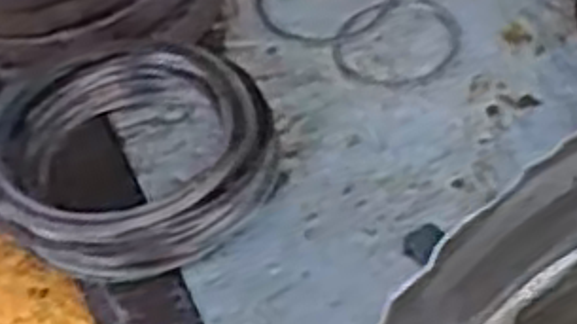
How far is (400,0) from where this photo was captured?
109.7cm

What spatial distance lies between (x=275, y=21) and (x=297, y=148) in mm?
154

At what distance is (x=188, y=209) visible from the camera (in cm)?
87.5

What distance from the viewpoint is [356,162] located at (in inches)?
38.46

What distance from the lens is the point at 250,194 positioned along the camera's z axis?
2.973 feet

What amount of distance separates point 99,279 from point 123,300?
0.024 meters

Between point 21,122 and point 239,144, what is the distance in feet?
0.621

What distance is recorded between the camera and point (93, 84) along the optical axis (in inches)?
39.57

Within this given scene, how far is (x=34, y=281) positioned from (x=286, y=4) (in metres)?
0.343

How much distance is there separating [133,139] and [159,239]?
145 mm

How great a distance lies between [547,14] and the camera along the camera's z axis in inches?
41.92

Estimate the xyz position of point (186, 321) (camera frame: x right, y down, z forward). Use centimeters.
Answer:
(-7.5, 11.7, 88.8)

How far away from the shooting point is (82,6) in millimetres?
992

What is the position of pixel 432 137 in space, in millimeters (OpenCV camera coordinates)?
(118, -20, 980)

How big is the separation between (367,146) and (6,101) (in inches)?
11.43

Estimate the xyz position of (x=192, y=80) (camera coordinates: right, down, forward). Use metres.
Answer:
(-0.080, -0.068, 1.017)

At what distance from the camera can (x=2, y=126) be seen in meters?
0.931

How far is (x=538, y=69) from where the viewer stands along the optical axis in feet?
3.396
